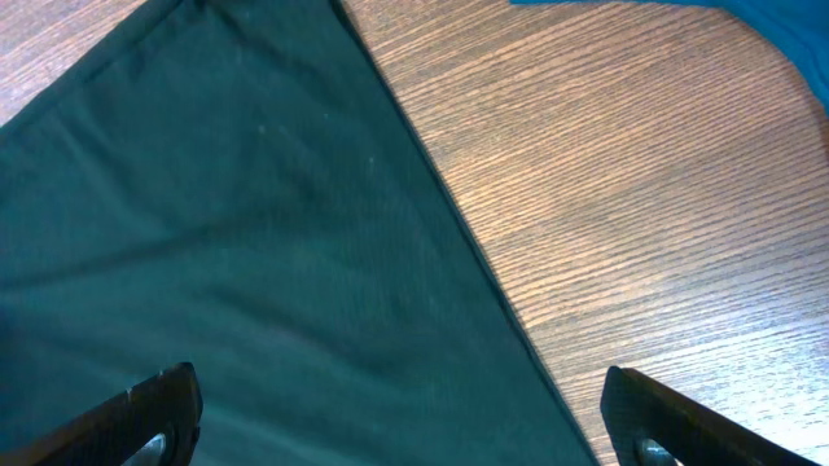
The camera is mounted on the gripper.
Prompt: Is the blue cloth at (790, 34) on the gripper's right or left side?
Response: right

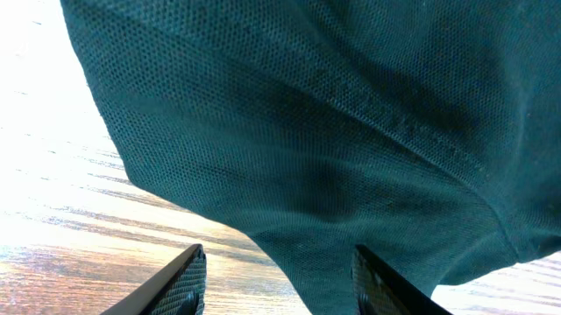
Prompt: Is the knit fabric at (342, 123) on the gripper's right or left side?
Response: right

